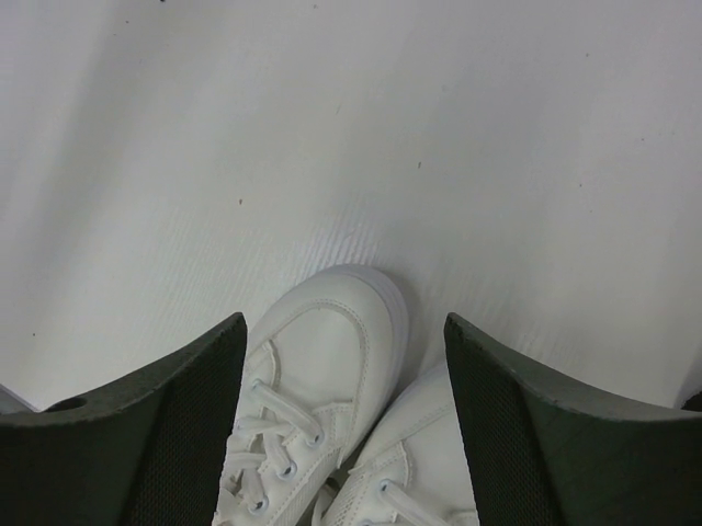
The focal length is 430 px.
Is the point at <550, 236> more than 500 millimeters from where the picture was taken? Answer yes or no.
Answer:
No.
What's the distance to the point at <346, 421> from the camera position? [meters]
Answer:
Approx. 0.208 meters.
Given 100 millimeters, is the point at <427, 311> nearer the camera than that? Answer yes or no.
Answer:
No.
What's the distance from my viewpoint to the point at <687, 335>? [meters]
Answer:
Approx. 0.212 meters.
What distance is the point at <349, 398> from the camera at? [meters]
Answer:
Approx. 0.209 meters.
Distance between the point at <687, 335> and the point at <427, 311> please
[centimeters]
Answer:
Approx. 12.9 centimeters.
